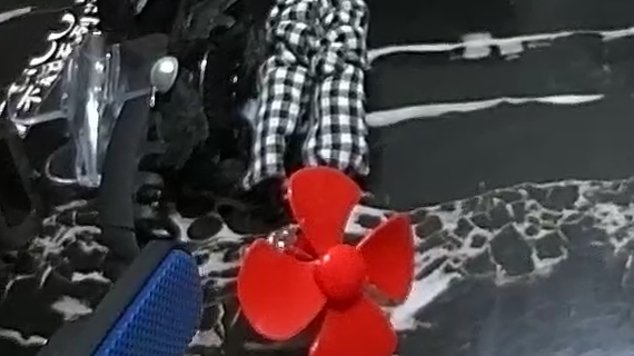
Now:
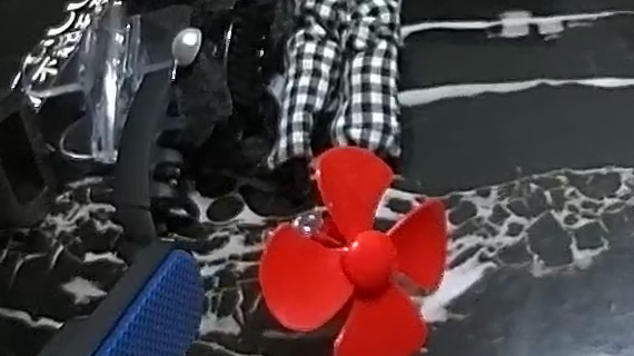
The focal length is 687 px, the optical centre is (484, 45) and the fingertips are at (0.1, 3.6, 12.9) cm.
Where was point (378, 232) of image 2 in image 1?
[348, 246]
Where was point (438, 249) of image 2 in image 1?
[406, 261]
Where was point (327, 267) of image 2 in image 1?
[301, 280]
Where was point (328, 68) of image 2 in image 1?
[299, 92]
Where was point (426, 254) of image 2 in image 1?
[395, 266]
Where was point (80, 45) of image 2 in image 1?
[62, 73]
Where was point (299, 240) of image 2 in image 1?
[274, 255]
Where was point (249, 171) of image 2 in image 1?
[227, 192]
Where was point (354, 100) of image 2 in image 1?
[323, 122]
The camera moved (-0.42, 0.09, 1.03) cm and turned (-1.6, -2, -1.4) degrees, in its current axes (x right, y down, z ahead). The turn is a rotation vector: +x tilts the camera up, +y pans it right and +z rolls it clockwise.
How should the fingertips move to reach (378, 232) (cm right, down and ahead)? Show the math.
In image 1: (348, 246)
Lens distortion: too large to triangulate
Estimated depth ≈ 15.6 cm
Right of the camera ≈ -2.5 cm
Down from the camera ≈ 4.4 cm
From the fingertips = (right, down, depth) - fingertips = (-2.5, 4.4, 15.6) - (0.1, 3.6, 12.9) = (-2.6, 0.8, 2.7) cm
Between the fingers? no
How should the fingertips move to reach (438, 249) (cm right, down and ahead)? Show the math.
In image 1: (406, 261)
Lens distortion: too large to triangulate
Estimated depth ≈ 17.2 cm
Right of the camera ≈ -1.2 cm
Down from the camera ≈ 5.3 cm
From the fingertips = (right, down, depth) - fingertips = (-1.2, 5.3, 17.2) - (0.1, 3.6, 12.9) = (-1.3, 1.7, 4.3) cm
Between the fingers? no
